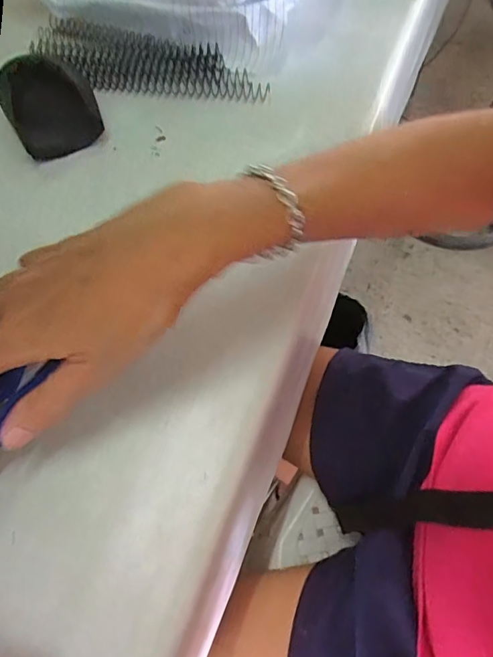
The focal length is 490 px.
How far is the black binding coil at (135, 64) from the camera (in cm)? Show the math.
Edge pixels: (30, 45), (270, 87)
Physical size ~ 20.1 cm
Apparent size = sqrt((270 - 30)**2 + (87 - 45)**2) = 244 px
Distance = focal length * physical size / apparent size = 490 * 20.1 / 244 = 40.4 cm
